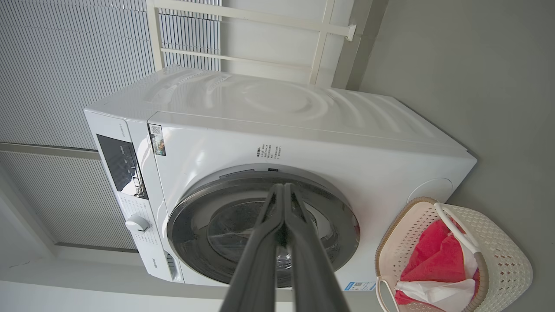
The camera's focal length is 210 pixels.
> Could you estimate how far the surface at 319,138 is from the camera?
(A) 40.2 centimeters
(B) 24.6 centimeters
A
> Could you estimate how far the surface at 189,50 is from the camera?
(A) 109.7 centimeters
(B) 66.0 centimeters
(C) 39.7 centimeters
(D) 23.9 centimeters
A
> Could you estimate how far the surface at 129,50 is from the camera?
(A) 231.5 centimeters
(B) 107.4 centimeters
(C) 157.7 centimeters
B
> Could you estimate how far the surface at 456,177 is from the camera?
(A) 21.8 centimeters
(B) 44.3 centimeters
B
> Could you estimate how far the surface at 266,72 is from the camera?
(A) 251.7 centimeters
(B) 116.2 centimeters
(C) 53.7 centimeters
B
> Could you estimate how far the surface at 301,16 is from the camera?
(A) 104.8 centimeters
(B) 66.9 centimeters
A
